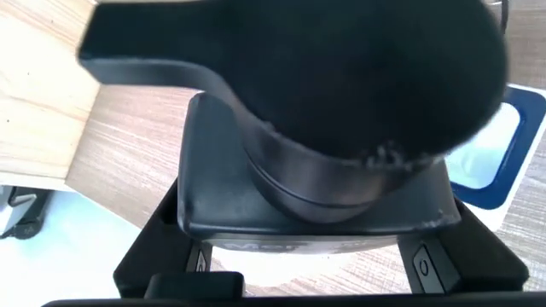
Could you estimate how far the point at (525, 37) is from the camera? Report lengths in cm.
Answer: 24.7 centimetres
What's the camera depth reading for the point at (181, 110)? Report lengths in cm.
Answer: 41.3 centimetres
I'd like the distance from the camera to the point at (19, 86). Report lengths in cm.
Answer: 42.9 centimetres
delta depth the point at (62, 99) vs the point at (15, 37)? Report lengths in cm.
Answer: 6.9 centimetres
